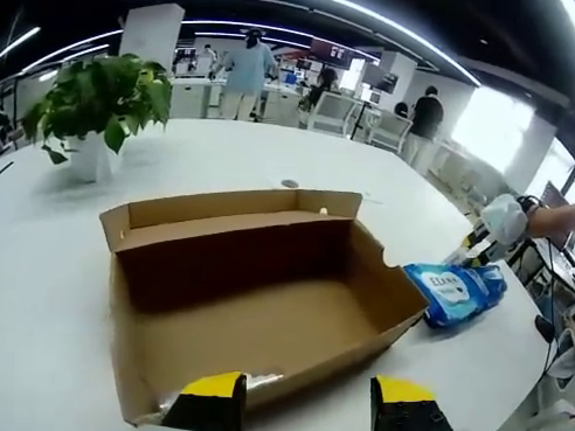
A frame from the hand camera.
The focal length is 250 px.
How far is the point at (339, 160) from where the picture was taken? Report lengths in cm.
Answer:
80.7 cm
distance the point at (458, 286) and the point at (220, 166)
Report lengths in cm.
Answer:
56.4 cm
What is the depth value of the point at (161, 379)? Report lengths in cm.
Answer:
17.5 cm
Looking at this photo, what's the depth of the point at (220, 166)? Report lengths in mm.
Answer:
577 mm
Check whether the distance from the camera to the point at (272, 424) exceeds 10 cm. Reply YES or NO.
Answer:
YES
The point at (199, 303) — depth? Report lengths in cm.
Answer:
26.1 cm
